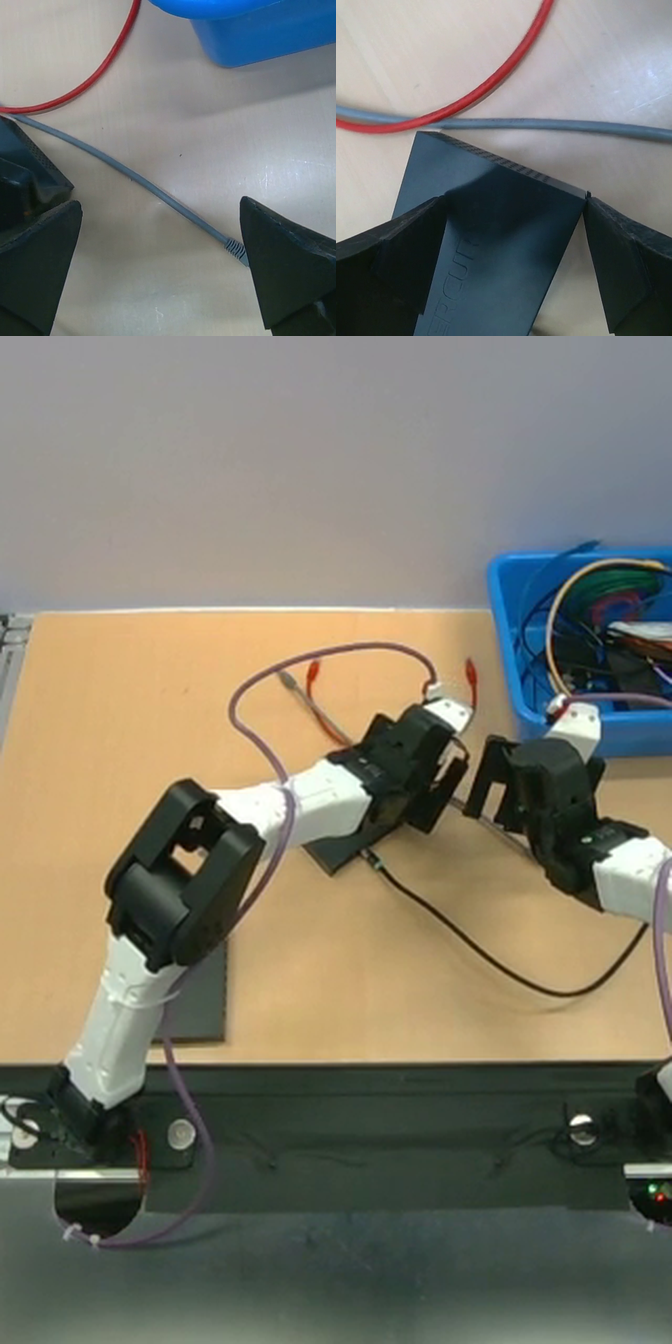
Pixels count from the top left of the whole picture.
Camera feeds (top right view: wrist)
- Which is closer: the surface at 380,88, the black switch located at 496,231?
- Of the surface at 380,88 and the black switch located at 496,231, nearest the camera position is the black switch located at 496,231.
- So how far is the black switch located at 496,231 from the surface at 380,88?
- The segment joining the black switch located at 496,231 and the surface at 380,88 has a length of 12.0cm.
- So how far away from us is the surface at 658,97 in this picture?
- The estimated depth of the surface at 658,97 from the camera is 13.9cm.
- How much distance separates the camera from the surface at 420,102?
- The estimated depth of the surface at 420,102 from the camera is 17.7cm.
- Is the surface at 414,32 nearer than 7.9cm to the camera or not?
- nope
